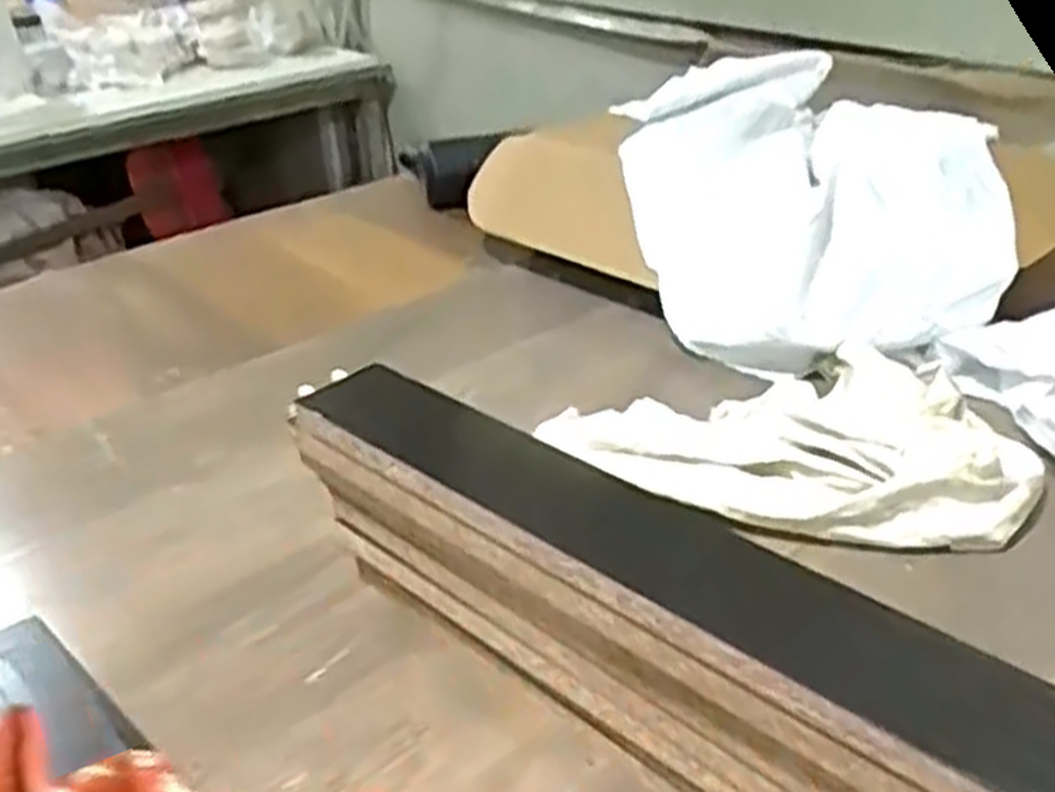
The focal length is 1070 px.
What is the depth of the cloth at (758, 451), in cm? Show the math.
Edges: (535, 428), (1035, 509)
Real span ≈ 31.9 cm
Apparent span = √((1035 - 535)² + (509 - 428)²) = 507 px
Depth = focal length · real span / apparent span = 1070 · 31.9 / 507 = 67.3 cm
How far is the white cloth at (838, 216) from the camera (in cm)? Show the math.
Edges: (633, 213), (1014, 216)
Real span ≈ 31.3 cm
Apparent span = √((1014 - 633)² + (216 - 213)²) = 381 px
Depth = focal length · real span / apparent span = 1070 · 31.3 / 381 = 87.9 cm
